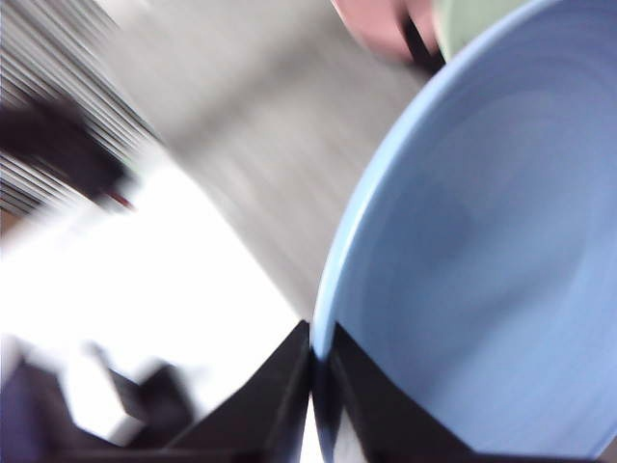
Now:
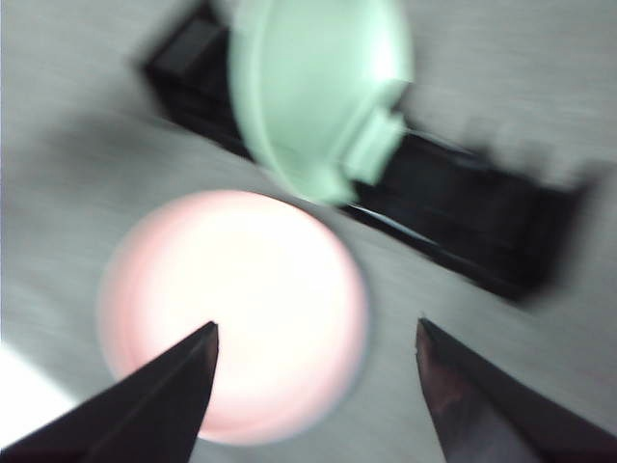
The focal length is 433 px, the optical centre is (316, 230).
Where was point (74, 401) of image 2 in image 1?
[240, 240]
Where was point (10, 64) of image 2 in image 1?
out of view
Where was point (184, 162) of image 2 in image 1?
[362, 65]
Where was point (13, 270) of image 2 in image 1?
[216, 139]
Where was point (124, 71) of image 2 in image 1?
out of view
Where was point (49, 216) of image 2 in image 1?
[248, 101]
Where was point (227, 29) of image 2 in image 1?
out of view
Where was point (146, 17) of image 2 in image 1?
out of view
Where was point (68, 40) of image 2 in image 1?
out of view
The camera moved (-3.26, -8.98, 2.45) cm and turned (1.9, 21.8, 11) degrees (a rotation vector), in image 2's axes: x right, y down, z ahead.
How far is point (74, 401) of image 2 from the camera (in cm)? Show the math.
In image 1: (240, 240)
Lens distortion: small
Without the rotation = (240, 240) rotated by (-1.9, -21.8, -11) degrees = (54, 291)
Parallax in y = 291 - 401 = -110 px
Pixels from centre = 291 - 230 = 61 px
Depth = (focal length × move down - pixels from centre × move ahead) / parallax = (433 × (-8.98) - 61 × 2.45) / (-110) = (-3888.34 - 149.45) / (-110) = -4037.79 / (-110) = 36.7 cm
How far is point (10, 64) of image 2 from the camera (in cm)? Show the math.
In image 1: out of view, so can't triangulate
Depth ≈ 52.0 cm
